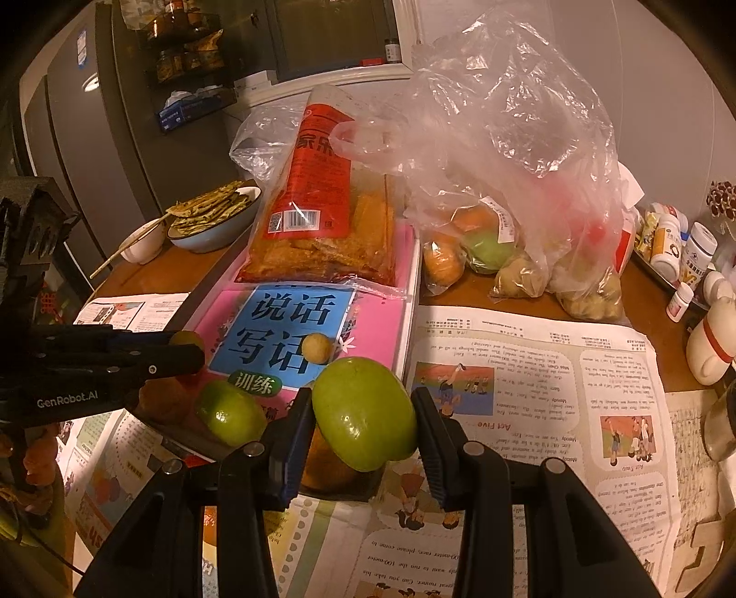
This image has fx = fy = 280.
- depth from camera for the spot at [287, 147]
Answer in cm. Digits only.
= 37.4
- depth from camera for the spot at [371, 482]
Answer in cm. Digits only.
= 12.3
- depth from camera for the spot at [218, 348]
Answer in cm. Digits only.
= 23.9
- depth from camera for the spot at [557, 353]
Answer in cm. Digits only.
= 19.9
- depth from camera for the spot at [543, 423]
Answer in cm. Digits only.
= 16.2
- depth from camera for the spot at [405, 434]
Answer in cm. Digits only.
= 9.2
